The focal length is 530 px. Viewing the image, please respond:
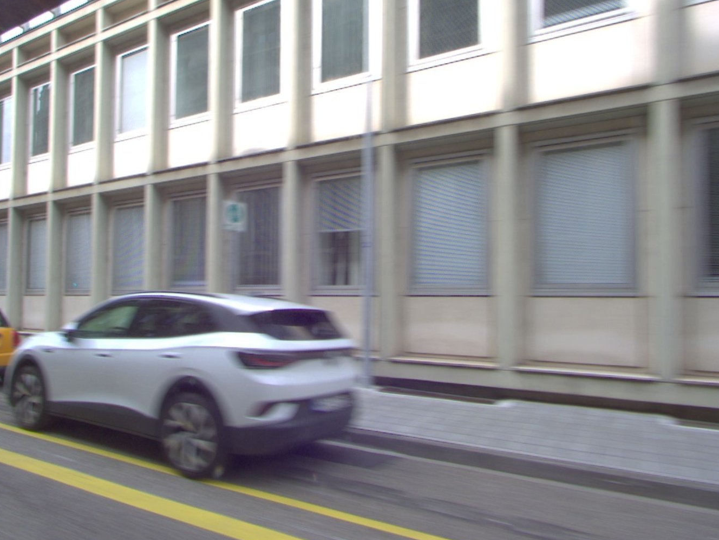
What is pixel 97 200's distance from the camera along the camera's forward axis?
12592 millimetres

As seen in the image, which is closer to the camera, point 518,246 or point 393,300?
point 518,246

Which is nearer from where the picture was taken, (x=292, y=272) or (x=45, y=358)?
(x=45, y=358)

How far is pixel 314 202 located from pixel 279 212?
1047 millimetres

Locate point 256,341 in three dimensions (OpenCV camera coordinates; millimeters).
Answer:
(-877, 590, 4458)

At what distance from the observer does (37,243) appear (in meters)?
14.3

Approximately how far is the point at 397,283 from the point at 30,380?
570cm

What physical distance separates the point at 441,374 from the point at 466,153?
134 inches

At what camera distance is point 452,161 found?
895 cm

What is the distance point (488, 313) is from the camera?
28.1ft

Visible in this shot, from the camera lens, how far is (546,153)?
8.40 meters

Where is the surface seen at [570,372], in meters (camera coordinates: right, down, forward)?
(2.90, 1.37, 7.73)

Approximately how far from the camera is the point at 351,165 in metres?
9.79

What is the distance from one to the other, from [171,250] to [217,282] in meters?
1.78

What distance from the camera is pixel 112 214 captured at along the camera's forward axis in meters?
12.8

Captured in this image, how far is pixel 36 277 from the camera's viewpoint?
14.3 m

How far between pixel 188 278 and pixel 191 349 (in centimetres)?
783

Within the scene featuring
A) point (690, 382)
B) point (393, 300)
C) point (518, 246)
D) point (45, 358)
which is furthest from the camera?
point (393, 300)

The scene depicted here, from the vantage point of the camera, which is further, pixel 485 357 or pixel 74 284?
pixel 74 284

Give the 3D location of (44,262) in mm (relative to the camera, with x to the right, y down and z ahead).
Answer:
(-8894, -206, 14128)

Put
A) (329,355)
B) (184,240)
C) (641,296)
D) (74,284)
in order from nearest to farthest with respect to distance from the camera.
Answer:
(329,355) < (641,296) < (184,240) < (74,284)

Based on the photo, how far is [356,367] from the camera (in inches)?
211

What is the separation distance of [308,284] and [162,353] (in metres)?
5.41
